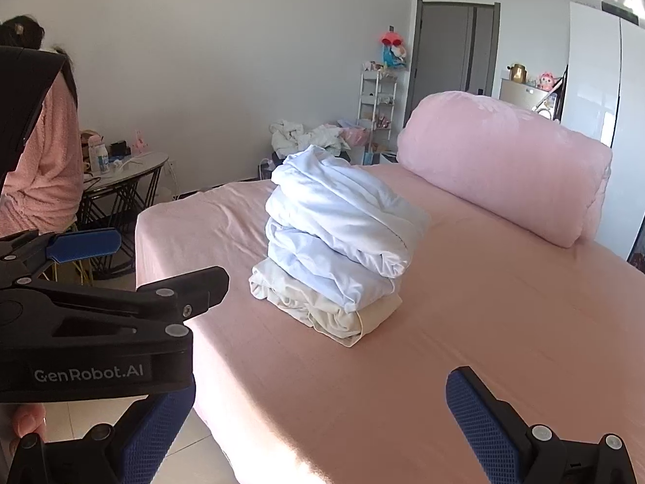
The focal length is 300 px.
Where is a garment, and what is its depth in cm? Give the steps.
Location: (270, 283)
Edges: (250, 287), (381, 323)
Size in the image = √((381 − 250)² + (323 − 287)²) = 136 px
Real size ≈ 18.6 cm
Distance from the camera = focal length × real size ÷ size in the image = 300 × 18.6 ÷ 136 = 41.0 cm
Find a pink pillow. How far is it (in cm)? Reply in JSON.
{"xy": [500, 157], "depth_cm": 77.6}
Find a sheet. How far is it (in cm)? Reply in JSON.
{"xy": [349, 441], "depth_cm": 25.8}
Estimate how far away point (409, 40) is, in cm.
220.2
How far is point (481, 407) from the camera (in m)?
0.080
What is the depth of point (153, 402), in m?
0.077
